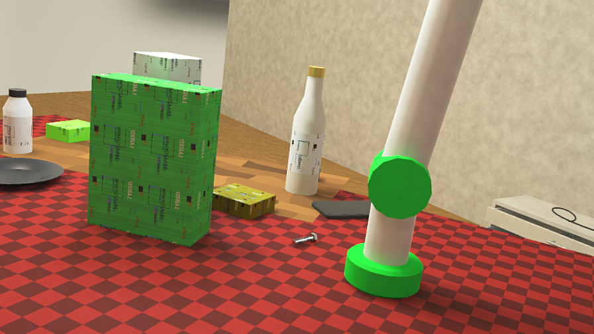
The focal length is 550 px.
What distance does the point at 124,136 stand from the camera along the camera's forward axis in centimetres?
70.7

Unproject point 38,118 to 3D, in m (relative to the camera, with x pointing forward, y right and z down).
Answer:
(1.347, -0.639, -0.120)

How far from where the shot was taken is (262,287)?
63.4 cm

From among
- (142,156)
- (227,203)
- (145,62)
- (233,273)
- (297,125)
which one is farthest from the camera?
(297,125)

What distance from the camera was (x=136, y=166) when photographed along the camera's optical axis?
712 millimetres

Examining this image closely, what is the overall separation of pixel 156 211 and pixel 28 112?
47.2 centimetres

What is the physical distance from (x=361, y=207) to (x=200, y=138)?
1.196ft

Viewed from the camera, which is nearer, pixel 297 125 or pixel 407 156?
pixel 407 156

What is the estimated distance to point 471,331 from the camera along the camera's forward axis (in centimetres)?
59.6

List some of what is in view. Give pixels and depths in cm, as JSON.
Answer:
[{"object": "bolt", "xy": [305, 239], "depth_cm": 77.3}, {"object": "bottle", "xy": [307, 138], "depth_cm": 97.4}, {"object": "box", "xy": [68, 131], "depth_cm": 114.3}, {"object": "phone", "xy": [343, 209], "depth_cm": 92.5}]

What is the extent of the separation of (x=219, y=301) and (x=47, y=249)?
23.4 cm

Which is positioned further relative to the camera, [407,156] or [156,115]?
[156,115]

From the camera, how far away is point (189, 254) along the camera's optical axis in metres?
0.697

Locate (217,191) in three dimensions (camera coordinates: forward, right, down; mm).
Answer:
(876, -127, 39)

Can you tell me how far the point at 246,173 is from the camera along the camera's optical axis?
109.7 cm

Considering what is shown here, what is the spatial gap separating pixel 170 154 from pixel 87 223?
16.8cm

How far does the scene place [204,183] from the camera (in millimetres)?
726

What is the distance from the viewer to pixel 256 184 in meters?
1.030
